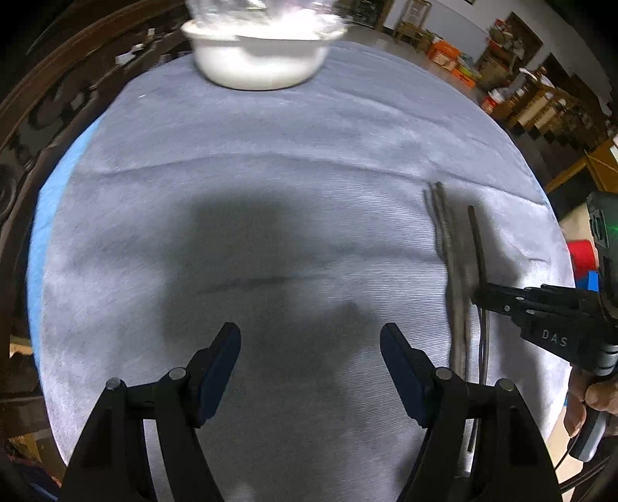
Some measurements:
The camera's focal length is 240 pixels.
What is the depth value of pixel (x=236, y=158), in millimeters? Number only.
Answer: 174
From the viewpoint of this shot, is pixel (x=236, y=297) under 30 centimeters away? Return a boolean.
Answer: true
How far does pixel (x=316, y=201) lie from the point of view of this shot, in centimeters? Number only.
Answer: 17.5
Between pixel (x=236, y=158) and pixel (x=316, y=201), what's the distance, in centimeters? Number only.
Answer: 7.5
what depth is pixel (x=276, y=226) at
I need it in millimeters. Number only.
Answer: 162
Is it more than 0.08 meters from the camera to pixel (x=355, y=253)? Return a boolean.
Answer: true
